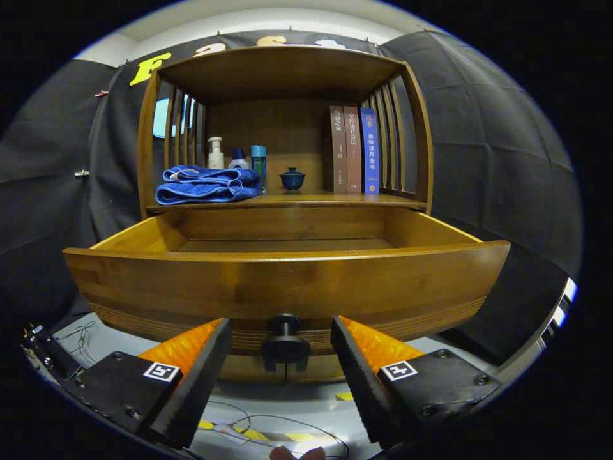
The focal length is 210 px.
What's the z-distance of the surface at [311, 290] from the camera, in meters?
roughly 0.153 meters
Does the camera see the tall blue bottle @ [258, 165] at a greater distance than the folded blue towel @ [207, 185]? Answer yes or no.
yes
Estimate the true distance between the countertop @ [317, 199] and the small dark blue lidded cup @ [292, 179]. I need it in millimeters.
roughly 228 millimeters
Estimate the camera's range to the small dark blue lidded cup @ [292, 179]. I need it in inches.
roughly 21.9 inches
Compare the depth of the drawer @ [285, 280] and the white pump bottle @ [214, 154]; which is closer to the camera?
the drawer
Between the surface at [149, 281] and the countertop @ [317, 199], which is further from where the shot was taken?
the countertop @ [317, 199]
